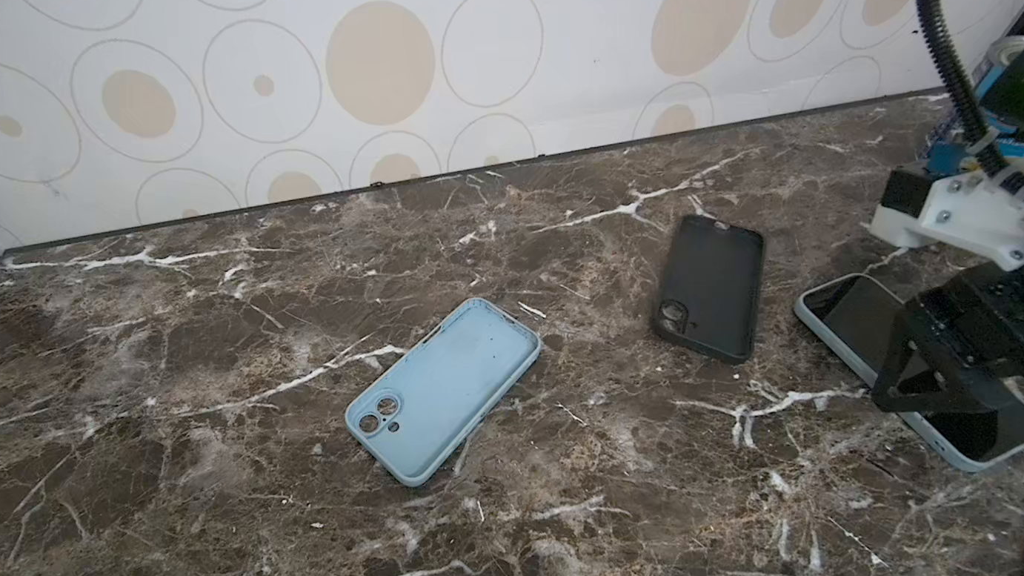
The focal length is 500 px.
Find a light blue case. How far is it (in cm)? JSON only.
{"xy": [414, 415], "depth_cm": 35.4}
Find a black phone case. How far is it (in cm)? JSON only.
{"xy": [705, 310], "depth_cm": 39.9}
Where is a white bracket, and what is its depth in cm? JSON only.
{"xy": [972, 217], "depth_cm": 30.1}
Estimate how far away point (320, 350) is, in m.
0.40
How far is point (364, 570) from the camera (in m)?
0.30
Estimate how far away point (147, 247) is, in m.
0.48
